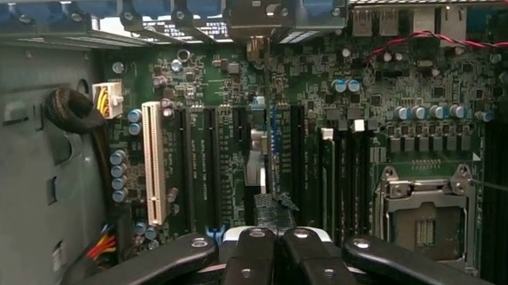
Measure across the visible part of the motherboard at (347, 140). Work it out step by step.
Actual size ≈ 27.3 cm
Opposite edges: (111, 140), (484, 140)
Size in the image = 484 − 111 = 373 px
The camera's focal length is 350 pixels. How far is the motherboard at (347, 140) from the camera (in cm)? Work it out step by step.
Distance from the camera = focal length × actual size ÷ size in the image = 350 × 27.3 ÷ 373 = 25.6 cm
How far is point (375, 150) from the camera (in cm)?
25.4
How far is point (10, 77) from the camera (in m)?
0.161
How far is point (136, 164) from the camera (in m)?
0.252
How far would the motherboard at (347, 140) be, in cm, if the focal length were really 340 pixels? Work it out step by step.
Distance from the camera = focal length × actual size ÷ size in the image = 340 × 27.3 ÷ 373 = 24.9 cm
